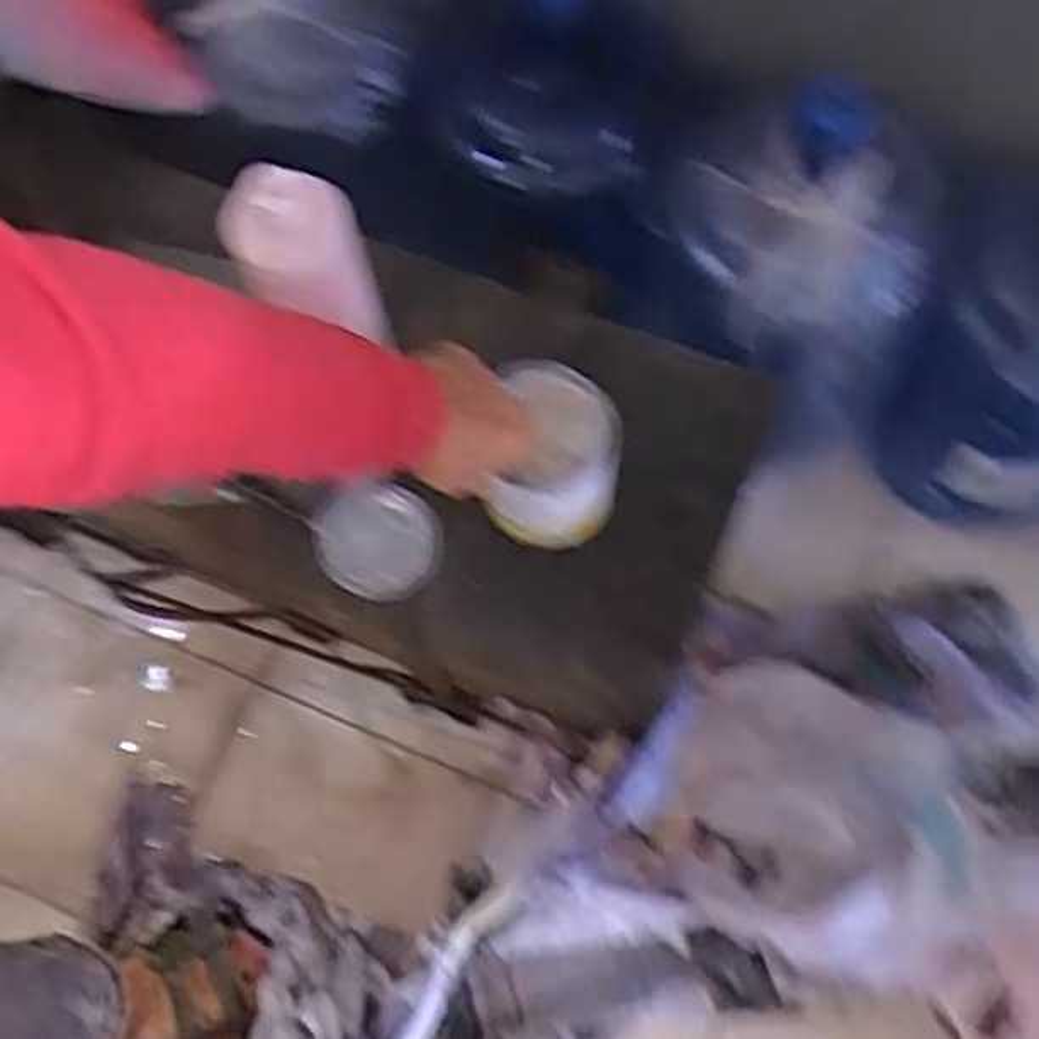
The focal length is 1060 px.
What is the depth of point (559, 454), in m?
0.756
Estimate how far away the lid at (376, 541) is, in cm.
85.9
